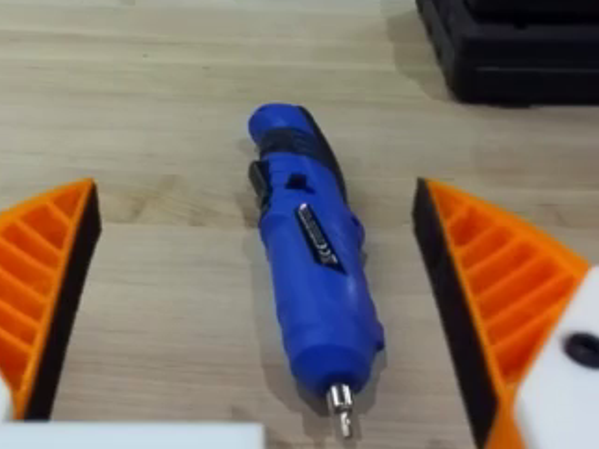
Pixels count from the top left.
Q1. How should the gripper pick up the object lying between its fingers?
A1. Close the fingers around the sides of its thick body, avoiding the metal tip and the trigger.

Q2. What depth does the camera see the blue screwdriver at pixel (314, 258) at? Roughly is fine. Spell it out.
A2. three hundred twenty-six millimetres

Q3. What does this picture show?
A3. A blue cordless power screwdriver lies on a light wooden surface between two orange and black gripper fingers, with part of a black object at the top right.

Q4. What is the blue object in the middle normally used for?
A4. Driving screws

